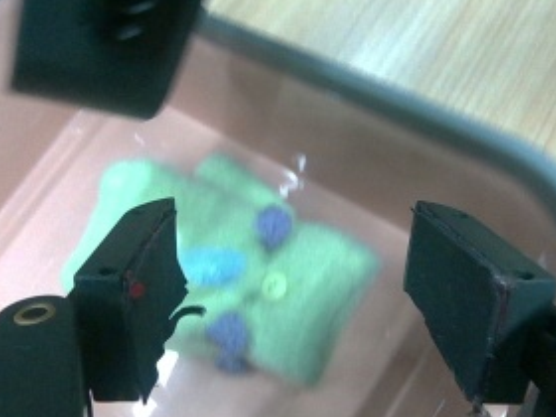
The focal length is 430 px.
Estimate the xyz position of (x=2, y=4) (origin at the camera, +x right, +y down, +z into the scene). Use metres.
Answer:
(-0.132, -0.098, 0.201)

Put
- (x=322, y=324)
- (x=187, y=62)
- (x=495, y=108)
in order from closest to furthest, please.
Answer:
1. (x=322, y=324)
2. (x=187, y=62)
3. (x=495, y=108)

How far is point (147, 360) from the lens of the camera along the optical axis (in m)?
0.077

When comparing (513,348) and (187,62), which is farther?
(187,62)

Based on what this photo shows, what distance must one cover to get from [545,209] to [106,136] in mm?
224

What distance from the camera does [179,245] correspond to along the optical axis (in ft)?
0.540

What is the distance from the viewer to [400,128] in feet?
0.429

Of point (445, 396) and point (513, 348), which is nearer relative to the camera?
point (513, 348)

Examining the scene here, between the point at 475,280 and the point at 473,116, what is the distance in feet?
0.515

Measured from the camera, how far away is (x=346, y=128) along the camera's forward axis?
150mm

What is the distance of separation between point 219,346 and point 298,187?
0.293ft

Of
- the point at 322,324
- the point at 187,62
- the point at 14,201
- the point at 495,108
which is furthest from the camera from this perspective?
the point at 14,201

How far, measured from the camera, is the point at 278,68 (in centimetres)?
14.4

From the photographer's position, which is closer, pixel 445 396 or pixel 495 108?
pixel 445 396

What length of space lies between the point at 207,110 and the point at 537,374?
0.188 m

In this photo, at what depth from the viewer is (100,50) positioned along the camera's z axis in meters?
0.062

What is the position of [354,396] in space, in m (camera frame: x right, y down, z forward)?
(0.031, 0.077, 0.176)

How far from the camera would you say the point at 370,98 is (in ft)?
0.425

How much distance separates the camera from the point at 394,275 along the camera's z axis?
7.46 inches

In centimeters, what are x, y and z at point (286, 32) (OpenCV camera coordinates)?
(0.5, -10.2, 25.4)

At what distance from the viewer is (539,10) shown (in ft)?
0.739

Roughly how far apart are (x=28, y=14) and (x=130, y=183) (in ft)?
0.383
